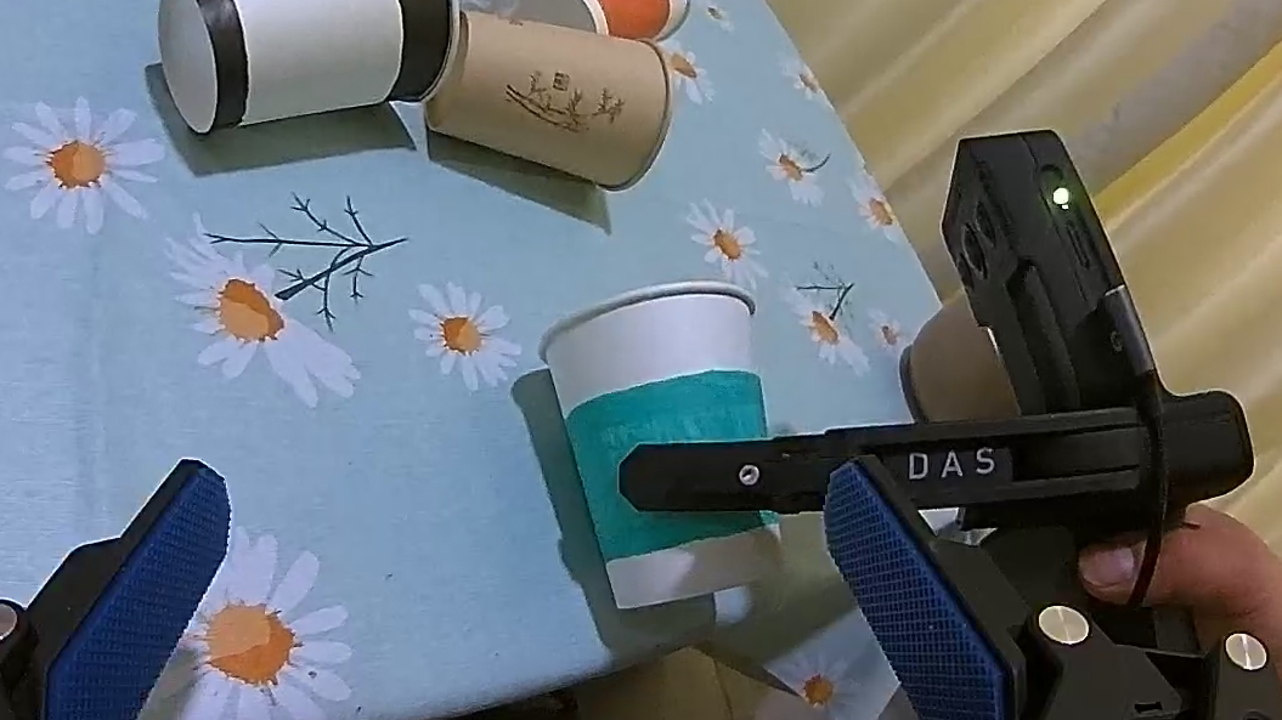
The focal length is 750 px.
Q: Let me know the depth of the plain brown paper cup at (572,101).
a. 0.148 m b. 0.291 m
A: b. 0.291 m
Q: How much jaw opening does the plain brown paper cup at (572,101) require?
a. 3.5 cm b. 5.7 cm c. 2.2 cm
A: b. 5.7 cm
